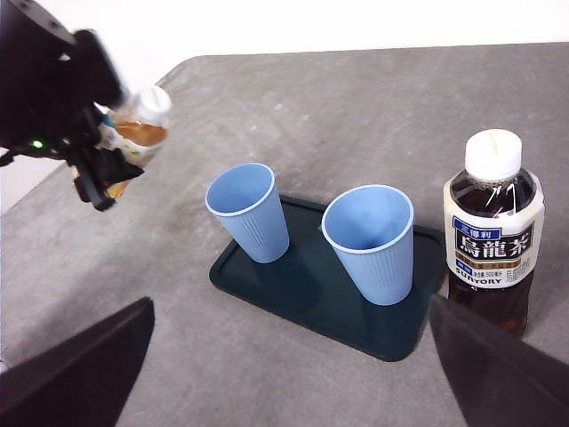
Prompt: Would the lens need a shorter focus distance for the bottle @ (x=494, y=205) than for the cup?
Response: yes

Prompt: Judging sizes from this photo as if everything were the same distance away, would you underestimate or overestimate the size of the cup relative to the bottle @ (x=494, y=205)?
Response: underestimate

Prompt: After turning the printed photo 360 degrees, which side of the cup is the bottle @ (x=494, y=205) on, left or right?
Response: right

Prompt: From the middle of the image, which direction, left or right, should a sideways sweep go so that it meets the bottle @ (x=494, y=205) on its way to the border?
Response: right

